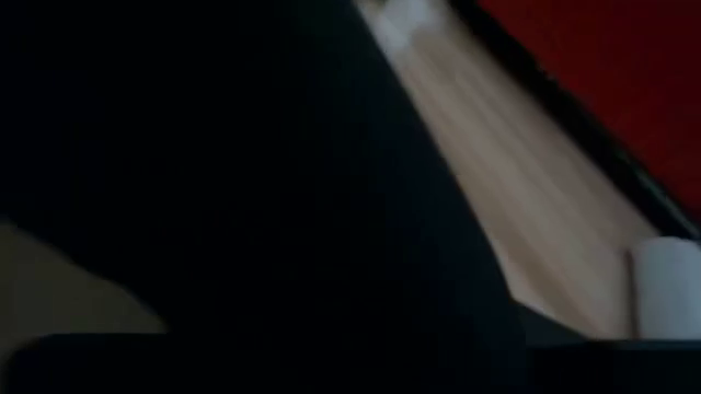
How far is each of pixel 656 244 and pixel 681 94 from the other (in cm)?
14.8

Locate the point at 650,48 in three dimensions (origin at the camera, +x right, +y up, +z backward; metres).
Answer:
(0.282, 0.142, -0.334)

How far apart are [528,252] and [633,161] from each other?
0.237 m

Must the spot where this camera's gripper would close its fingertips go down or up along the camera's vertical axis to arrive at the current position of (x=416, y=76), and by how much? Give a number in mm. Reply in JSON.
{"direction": "up", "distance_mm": 130}

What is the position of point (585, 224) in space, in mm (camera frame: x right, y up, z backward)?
(211, -23, -319)

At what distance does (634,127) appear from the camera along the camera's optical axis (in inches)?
14.38

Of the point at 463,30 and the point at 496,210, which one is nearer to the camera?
the point at 496,210

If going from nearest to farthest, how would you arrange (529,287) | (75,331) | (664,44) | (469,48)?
(75,331)
(529,287)
(664,44)
(469,48)

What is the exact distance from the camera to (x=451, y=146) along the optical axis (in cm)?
28.3

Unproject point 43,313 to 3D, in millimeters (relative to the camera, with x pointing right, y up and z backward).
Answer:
(-97, -36, -111)

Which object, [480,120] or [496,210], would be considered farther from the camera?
[480,120]

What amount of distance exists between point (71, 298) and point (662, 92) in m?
0.471

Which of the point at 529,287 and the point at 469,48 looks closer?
the point at 529,287

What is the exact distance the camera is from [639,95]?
0.352m

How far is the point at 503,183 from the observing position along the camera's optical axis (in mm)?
290

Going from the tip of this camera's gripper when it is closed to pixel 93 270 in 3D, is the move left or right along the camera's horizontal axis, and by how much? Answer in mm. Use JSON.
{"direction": "left", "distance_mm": 100}

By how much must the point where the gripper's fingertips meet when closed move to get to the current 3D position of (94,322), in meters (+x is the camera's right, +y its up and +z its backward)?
(-0.095, -0.022, -0.007)

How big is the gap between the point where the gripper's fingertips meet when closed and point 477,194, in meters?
0.175

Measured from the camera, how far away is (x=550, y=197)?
31.6 centimetres

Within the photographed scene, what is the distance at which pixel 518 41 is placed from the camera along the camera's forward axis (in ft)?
1.335

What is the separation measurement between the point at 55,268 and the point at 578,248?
33.5 cm

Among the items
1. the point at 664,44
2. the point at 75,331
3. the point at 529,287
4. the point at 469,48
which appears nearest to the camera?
the point at 75,331

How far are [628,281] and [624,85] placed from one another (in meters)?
0.199

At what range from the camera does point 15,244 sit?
117 mm

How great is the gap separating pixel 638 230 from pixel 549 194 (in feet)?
0.453

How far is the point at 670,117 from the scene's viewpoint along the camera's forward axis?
34.3 cm

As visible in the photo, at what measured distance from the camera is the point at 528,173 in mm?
321
